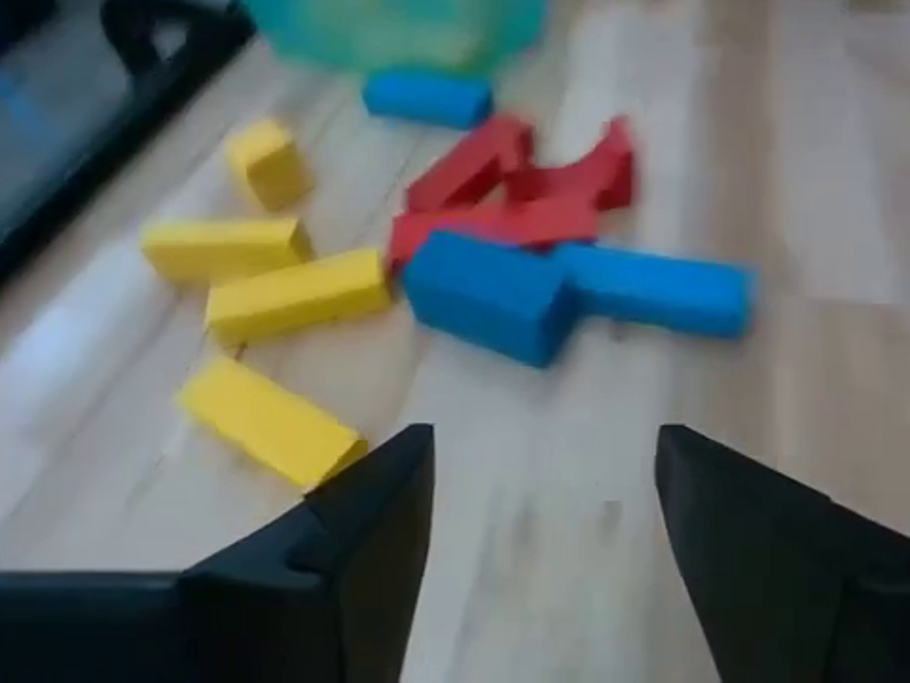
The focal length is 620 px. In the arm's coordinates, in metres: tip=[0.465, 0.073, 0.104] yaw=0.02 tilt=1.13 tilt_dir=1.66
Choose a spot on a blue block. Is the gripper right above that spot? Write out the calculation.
Blue block: pixel (491, 295)
Going straight down, the gripper lands at: (577, 638)
Gap right in the image ≈ -0.020 m
Gap up in the image ≈ 0.105 m
Image right, in the arm's axes = (cos(yaw), sin(yaw)) = (cos(0.02), sin(0.02)) = (1.000, 0.020)
Image up, in the arm's axes = (-sin(yaw), cos(yaw)) = (-0.020, 1.000)
Move = gap right × image right + gap up × image up = -0.020 × (1.000, 0.020) + 0.105 × (-0.020, 1.000) = (-0.022, 0.105) m
Goal = tip + move = (0.465, 0.073) + (-0.022, 0.105) = (0.443, 0.178) m
Distance to move = √((-0.022)² + 0.105²) = 0.107 m
Lined up (within 0.02 m)? 0.107 ≥ 0.02, so no
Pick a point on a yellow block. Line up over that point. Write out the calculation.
Yellow block: pixel (258, 416)
Going straight down, the gripper lands at: (577, 638)
Gap right in the image ≈ -0.107 m
Gap up in the image ≈ 0.073 m
Image right, in the arm's axes = (cos(yaw), sin(yaw)) = (cos(0.02), sin(0.02)) = (1.000, 0.020)
Image up, in the arm's axes = (-sin(yaw), cos(yaw)) = (-0.020, 1.000)
Move = gap right × image right + gap up × image up = -0.107 × (1.000, 0.020) + 0.073 × (-0.020, 1.000) = (-0.108, 0.071) m
Goal = tip + move = (0.465, 0.073) + (-0.108, 0.071) = (0.357, 0.144) m
Distance to move = √((-0.108)² + 0.071²) = 0.129 m
Lined up before moving (within 0.02 m)? 0.129 ≥ 0.02, so no
